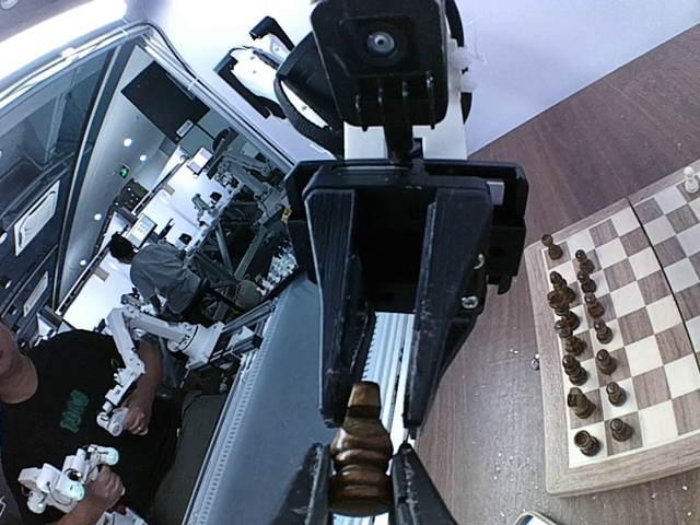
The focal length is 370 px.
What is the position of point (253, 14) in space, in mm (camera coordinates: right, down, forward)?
(-210, -504, 632)

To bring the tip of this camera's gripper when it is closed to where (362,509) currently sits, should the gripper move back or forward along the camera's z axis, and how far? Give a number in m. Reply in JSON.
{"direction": "back", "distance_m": 0.019}

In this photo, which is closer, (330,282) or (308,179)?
(330,282)

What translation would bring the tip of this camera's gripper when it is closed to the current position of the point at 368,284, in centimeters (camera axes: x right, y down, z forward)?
(0.4, -4.3, 7.1)

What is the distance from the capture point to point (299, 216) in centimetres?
16.4

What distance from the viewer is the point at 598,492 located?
8.47 inches

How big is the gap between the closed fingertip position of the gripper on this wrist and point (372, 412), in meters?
0.014

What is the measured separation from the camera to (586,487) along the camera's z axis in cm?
20.9

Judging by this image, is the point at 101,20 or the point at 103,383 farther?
the point at 103,383

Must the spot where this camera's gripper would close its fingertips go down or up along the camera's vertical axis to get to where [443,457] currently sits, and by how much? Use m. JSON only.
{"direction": "down", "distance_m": 0.158}

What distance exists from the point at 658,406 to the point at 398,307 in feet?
0.768

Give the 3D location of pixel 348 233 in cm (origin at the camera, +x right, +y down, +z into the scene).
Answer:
(-0.2, -0.9, 12.4)

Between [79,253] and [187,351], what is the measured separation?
4103 millimetres

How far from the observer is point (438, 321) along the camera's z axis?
10.4 cm

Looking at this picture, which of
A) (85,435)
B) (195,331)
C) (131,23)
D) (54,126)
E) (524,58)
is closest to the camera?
(524,58)

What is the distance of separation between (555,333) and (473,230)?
0.273 meters

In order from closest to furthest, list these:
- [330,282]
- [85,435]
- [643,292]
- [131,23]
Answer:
1. [330,282]
2. [643,292]
3. [131,23]
4. [85,435]

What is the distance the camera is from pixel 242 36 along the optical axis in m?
0.671

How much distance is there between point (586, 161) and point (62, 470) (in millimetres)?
1231

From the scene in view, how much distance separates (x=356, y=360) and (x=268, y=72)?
318 mm

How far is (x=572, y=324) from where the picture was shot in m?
0.305

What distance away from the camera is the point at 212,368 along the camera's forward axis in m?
1.032

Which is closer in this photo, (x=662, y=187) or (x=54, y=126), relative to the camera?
(x=662, y=187)

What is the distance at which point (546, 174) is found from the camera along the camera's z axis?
1.658 ft

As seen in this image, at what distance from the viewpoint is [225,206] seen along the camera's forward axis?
3.547 metres

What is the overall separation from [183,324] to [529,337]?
101.0 centimetres

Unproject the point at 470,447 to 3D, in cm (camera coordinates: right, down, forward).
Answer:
(11.9, 19.4, 33.7)
